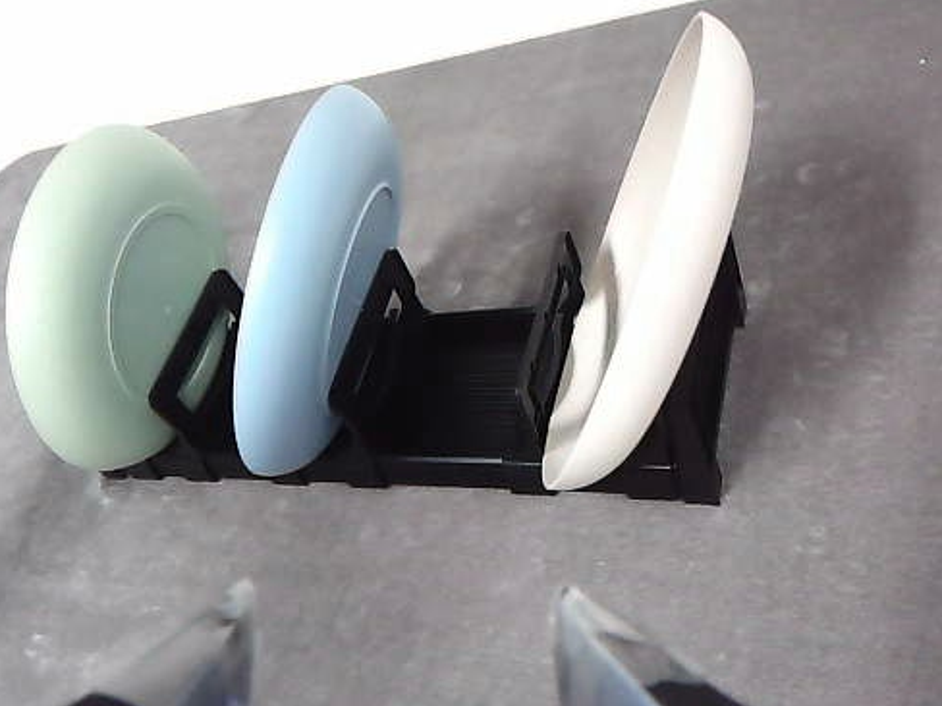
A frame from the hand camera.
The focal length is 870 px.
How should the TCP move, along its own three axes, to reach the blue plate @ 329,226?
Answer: left: 0.032 m; up: 0.026 m; forward: 0.258 m
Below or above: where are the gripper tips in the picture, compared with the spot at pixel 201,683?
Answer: above
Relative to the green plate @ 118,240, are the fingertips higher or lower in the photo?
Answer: lower
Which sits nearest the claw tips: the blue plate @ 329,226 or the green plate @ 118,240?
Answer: blue plate
